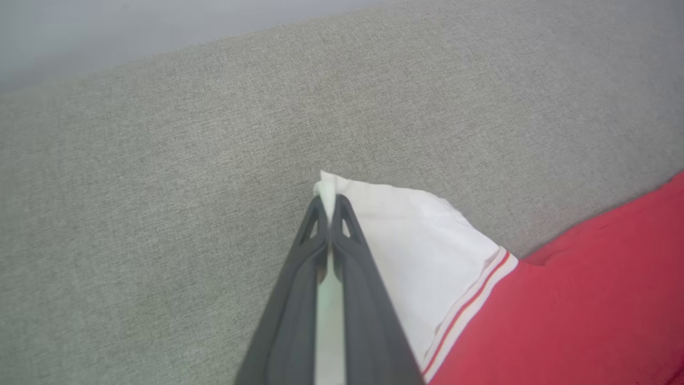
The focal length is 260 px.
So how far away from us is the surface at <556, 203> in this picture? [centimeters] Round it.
22 cm
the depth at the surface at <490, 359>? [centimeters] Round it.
17 cm
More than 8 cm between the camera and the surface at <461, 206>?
Yep
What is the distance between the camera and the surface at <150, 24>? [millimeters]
313 mm
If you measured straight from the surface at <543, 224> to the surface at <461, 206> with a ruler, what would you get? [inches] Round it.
3 in
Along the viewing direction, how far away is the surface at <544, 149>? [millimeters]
229 mm
